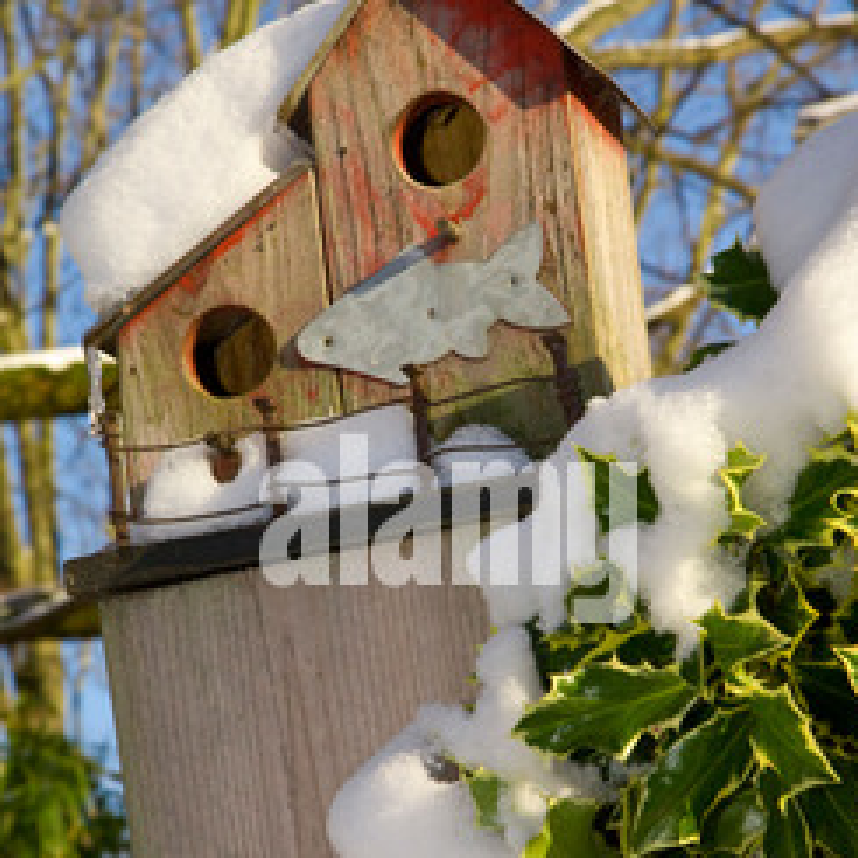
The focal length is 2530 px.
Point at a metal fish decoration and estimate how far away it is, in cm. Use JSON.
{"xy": [432, 309], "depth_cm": 116.6}
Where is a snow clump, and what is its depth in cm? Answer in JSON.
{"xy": [190, 159], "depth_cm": 121.7}
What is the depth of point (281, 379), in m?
1.188
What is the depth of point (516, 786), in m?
1.005
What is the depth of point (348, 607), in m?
1.148
